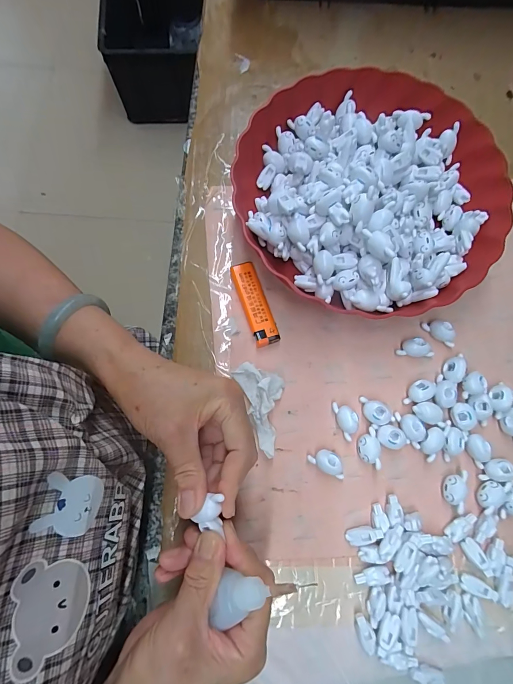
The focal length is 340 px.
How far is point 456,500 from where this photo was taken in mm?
274

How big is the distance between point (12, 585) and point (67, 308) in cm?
17.5

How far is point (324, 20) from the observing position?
0.440 m

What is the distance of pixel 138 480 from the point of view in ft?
0.802

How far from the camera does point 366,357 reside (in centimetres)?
31.9

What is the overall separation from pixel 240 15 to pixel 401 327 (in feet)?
1.376

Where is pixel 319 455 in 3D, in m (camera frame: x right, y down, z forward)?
(0.053, 0.096, 0.278)

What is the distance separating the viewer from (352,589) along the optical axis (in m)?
0.263

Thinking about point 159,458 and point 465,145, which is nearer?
point 159,458

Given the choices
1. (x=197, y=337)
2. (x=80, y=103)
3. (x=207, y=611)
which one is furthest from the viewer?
(x=80, y=103)

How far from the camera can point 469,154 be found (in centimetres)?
34.5

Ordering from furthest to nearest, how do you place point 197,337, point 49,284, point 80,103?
point 80,103 > point 197,337 > point 49,284

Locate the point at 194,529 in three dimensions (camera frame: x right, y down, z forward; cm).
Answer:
(-4.1, 12.5, 21.6)

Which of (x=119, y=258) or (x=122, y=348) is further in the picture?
(x=119, y=258)

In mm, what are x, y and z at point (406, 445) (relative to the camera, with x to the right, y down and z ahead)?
(133, 93, 295)

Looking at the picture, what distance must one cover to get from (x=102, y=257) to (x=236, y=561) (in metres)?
1.199

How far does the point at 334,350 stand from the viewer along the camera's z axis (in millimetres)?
318

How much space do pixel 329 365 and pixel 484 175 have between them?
0.237m

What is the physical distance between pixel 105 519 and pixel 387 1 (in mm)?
637

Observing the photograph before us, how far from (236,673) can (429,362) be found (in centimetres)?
27.8

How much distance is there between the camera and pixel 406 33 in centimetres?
44.0

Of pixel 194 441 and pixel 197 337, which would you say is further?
pixel 197 337

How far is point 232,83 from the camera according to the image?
401mm
